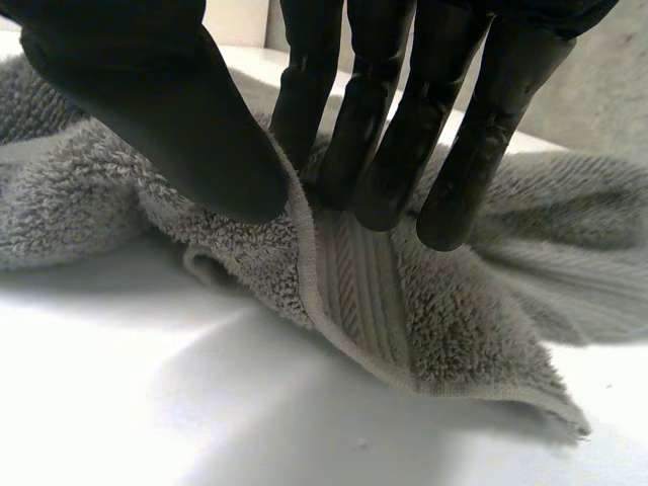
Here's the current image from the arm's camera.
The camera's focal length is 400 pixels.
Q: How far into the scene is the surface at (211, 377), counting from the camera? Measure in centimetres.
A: Around 15.4 centimetres
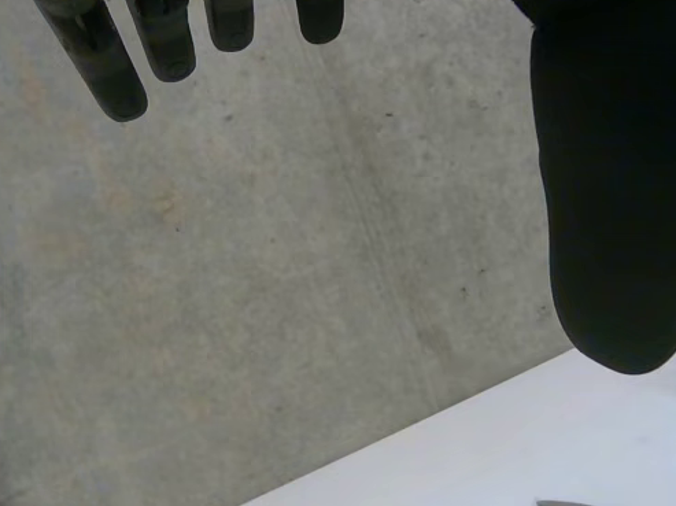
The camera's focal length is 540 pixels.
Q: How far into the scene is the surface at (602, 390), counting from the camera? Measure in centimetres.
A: Around 67.3 centimetres
